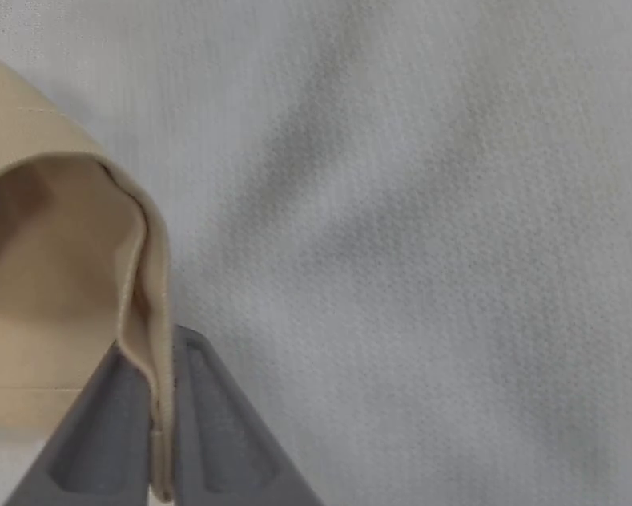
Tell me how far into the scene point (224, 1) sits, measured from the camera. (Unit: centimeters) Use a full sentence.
From where the picture was taken, point (224, 1) is about 11.9 cm away.
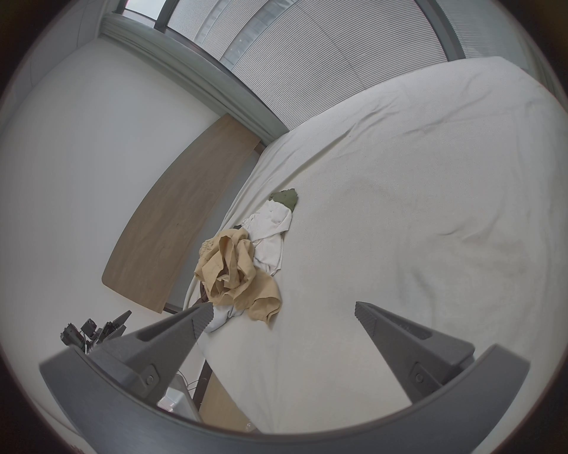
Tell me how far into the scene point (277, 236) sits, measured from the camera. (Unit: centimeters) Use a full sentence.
From where the picture was taken, point (277, 236) is about 42.5 cm away.
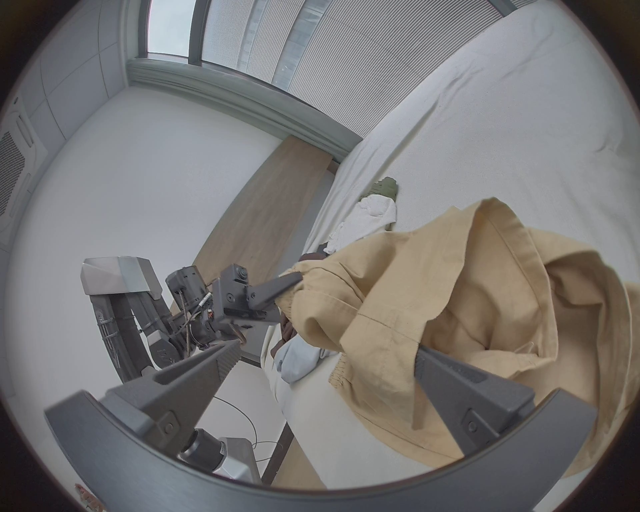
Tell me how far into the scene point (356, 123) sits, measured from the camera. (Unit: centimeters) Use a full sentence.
From where the picture was taken, point (356, 123) is about 104.0 cm away.
